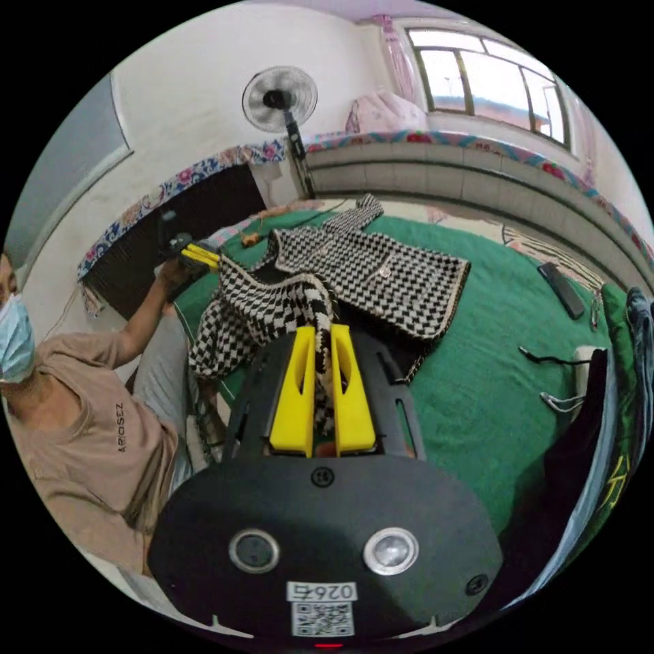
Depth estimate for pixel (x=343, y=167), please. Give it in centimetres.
Approximately 123.1 centimetres.
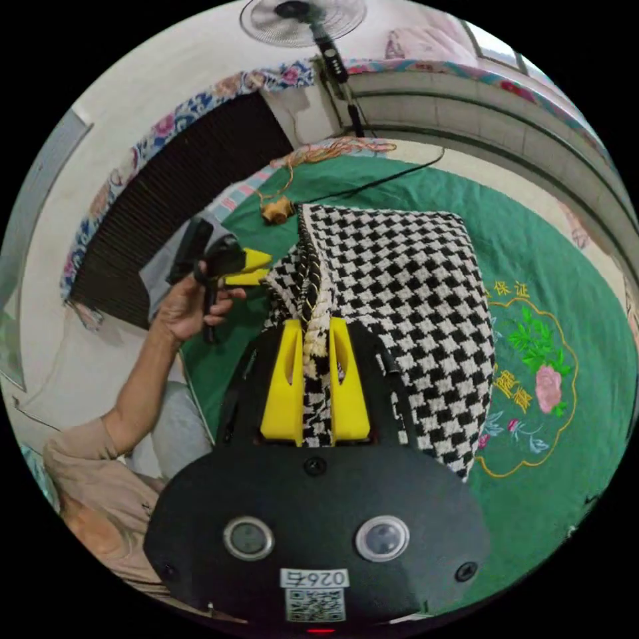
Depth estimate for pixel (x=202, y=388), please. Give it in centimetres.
Approximately 36.1 centimetres.
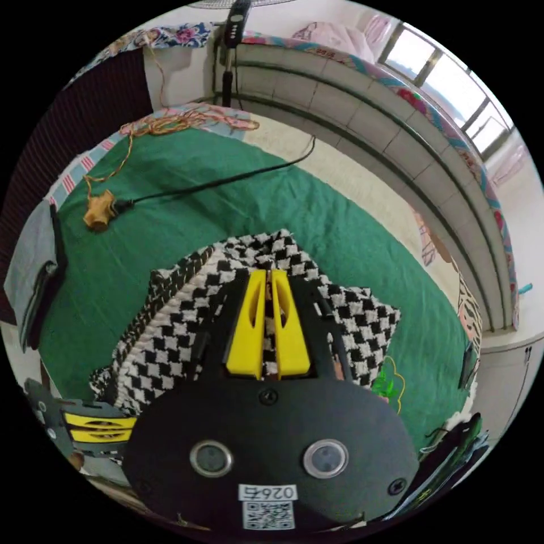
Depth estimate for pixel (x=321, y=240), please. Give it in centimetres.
Approximately 26.7 centimetres.
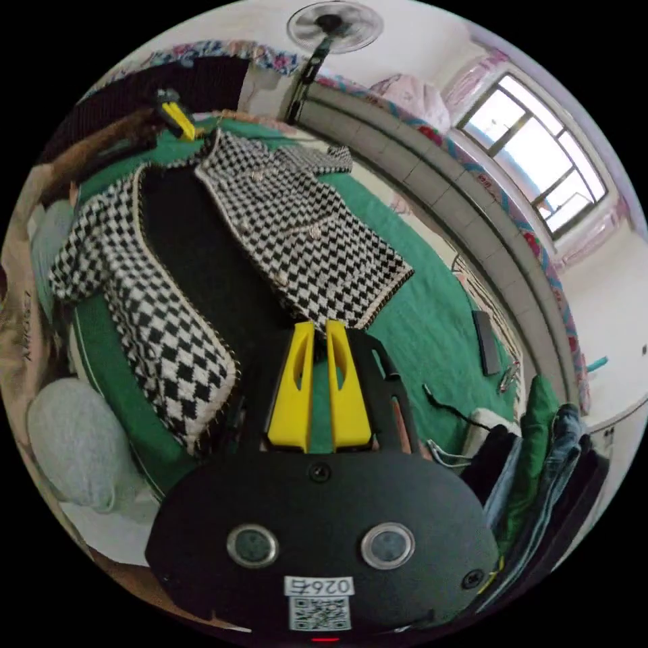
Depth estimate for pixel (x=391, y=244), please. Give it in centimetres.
Approximately 43.9 centimetres.
